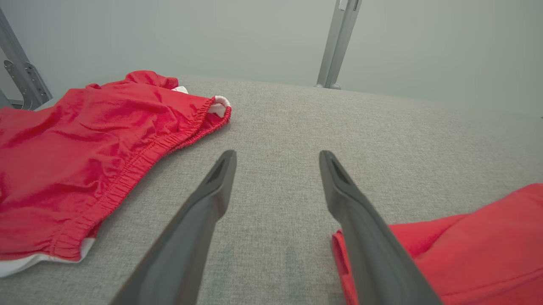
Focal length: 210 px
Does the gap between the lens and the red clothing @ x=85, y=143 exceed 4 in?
Yes.

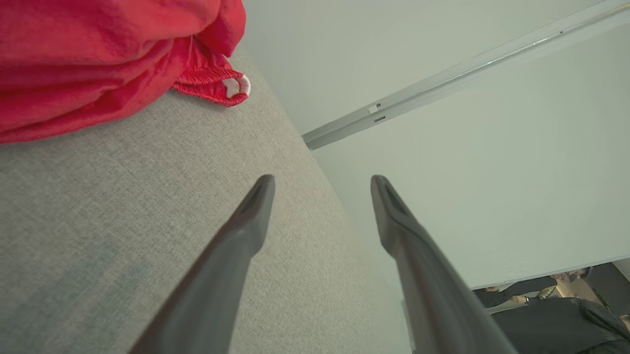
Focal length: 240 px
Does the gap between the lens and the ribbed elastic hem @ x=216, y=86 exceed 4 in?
Yes.

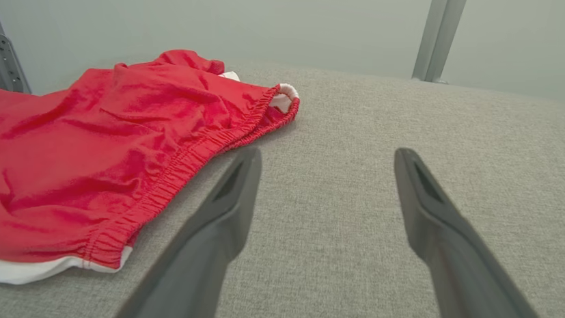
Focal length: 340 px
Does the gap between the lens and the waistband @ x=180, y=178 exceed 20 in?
No.

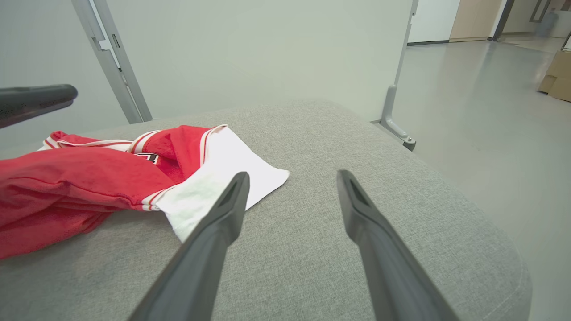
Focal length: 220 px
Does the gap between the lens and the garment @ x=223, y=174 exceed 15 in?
No.

